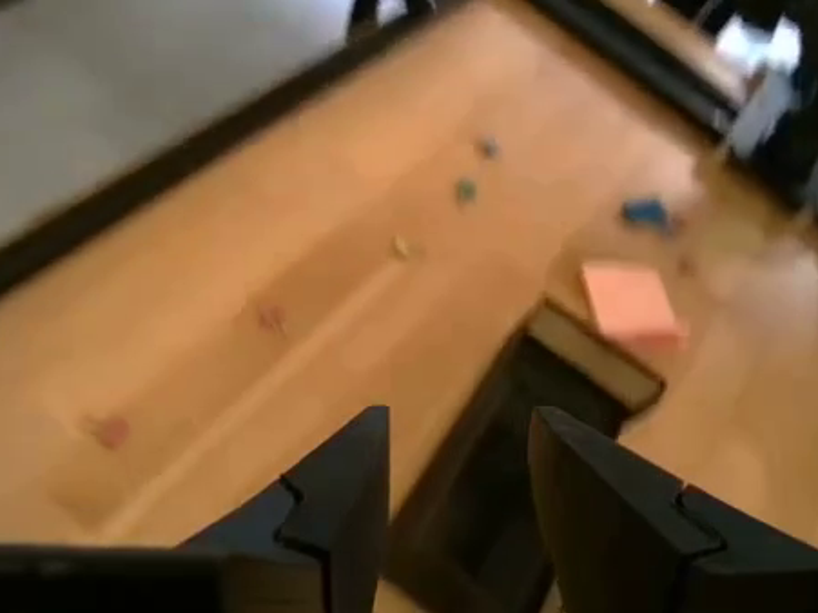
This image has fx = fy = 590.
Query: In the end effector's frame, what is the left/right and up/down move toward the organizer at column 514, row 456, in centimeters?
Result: 7.2 centimetres to the right and 16.0 centimetres down
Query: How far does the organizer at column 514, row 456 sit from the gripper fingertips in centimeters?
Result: 30.6 centimetres
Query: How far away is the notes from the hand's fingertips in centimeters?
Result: 41.9 centimetres
